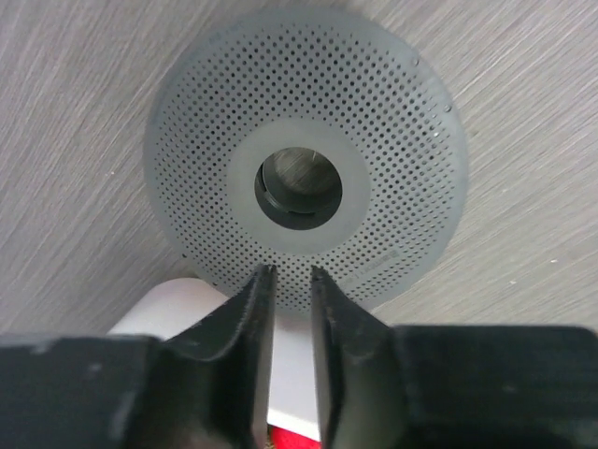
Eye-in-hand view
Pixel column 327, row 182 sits 11.4in from the camera.
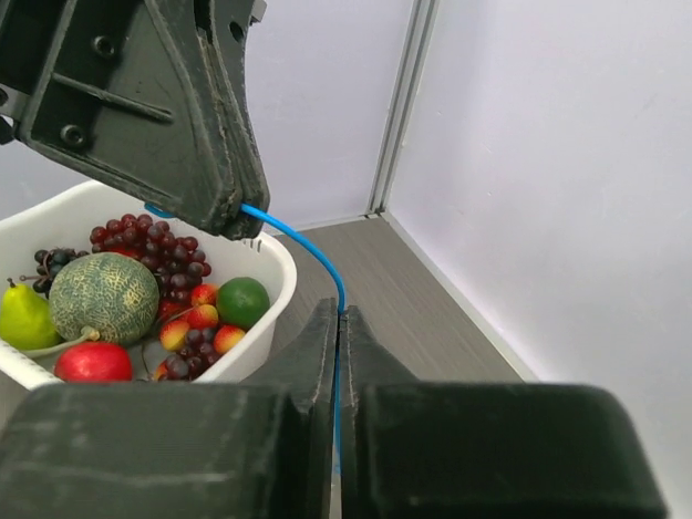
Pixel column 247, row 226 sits 4.5in from the camera.
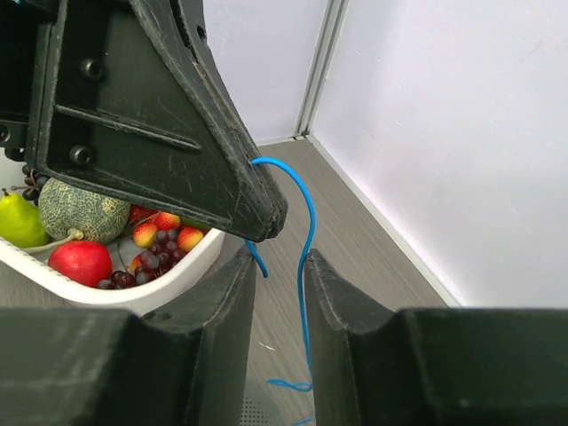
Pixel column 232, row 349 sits 3.4in from the camera.
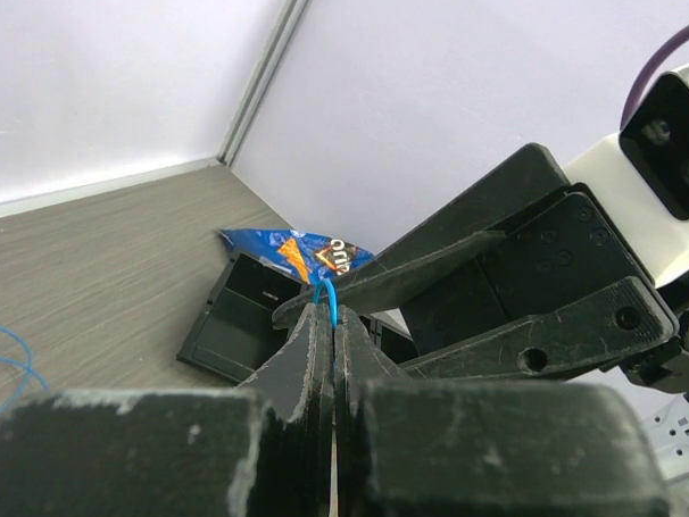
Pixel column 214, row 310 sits 25.3in from the camera.
